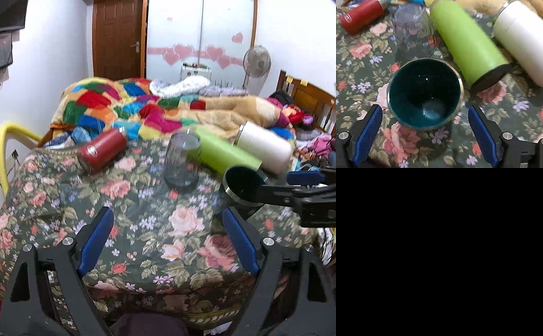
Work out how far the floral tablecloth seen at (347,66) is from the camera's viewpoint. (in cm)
I'd say 26.3 centimeters.
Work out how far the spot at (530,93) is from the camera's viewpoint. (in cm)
I'd say 20.9 centimeters.
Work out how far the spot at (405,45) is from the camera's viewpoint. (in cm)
I'd say 22.0 centimeters.
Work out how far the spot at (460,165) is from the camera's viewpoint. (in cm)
I'd say 17.8 centimeters.
